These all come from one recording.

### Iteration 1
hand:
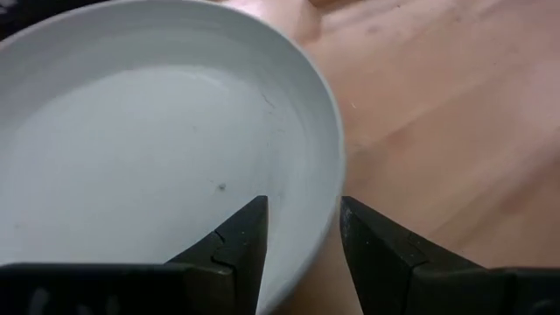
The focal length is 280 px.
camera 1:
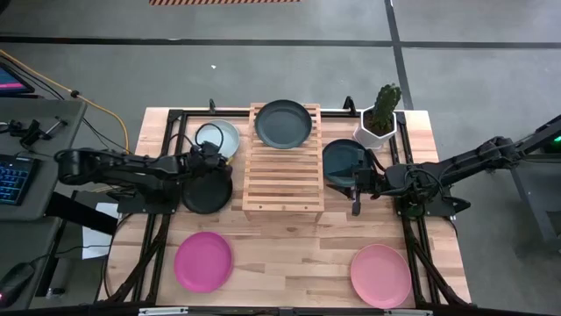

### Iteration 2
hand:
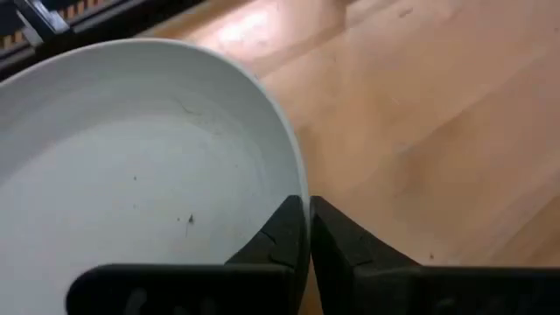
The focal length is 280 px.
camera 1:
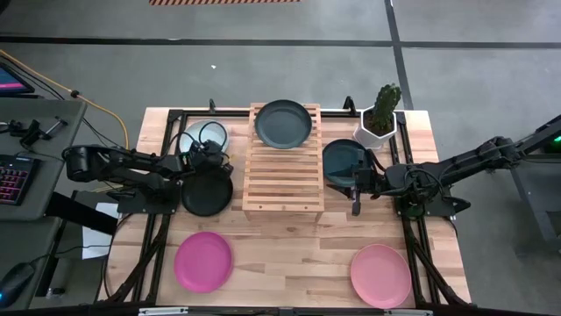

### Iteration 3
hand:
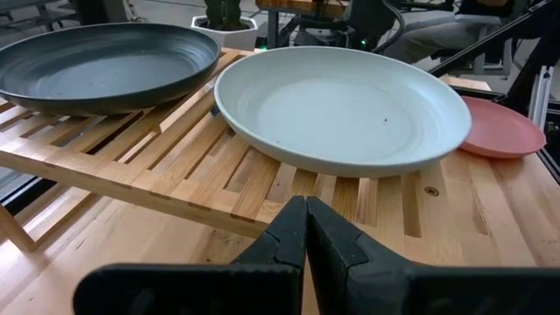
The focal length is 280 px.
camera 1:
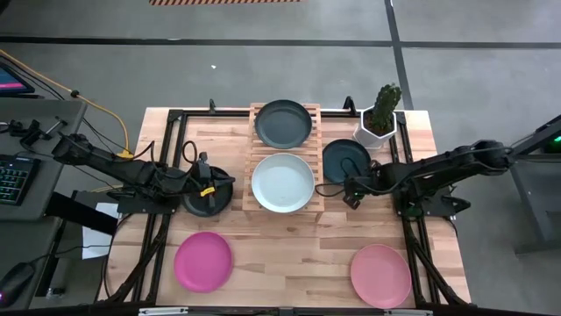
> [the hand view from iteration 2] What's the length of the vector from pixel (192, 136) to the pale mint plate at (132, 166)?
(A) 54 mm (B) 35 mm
B
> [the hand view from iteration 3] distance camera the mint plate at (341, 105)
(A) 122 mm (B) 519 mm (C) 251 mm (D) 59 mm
C
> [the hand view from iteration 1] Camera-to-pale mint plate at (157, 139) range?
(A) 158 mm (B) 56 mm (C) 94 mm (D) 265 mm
A
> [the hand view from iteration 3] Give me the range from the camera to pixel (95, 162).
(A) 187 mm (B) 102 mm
A
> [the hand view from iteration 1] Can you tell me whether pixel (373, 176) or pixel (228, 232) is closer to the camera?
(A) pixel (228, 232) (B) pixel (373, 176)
A
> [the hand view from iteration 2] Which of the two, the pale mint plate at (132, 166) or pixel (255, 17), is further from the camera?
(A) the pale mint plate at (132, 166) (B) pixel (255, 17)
B
